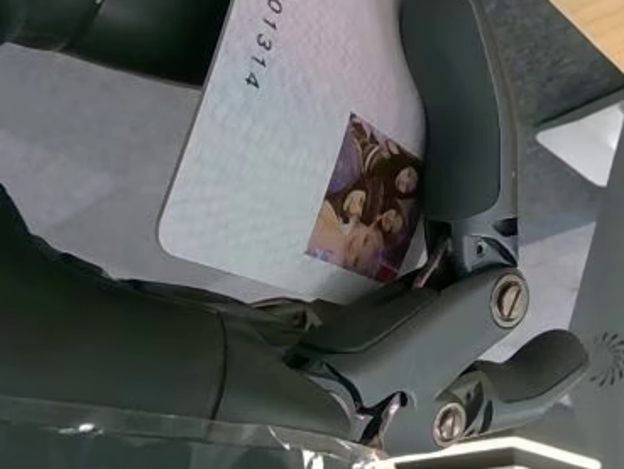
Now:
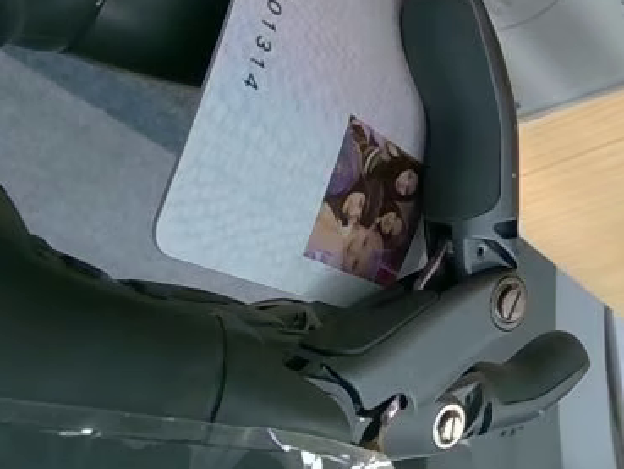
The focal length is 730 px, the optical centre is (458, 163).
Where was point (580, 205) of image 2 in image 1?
out of view
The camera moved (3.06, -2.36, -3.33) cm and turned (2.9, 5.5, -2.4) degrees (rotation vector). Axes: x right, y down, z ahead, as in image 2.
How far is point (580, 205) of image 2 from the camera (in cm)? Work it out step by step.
Match in image 1: out of view, so can't triangulate
Depth ≈ 29.7 cm
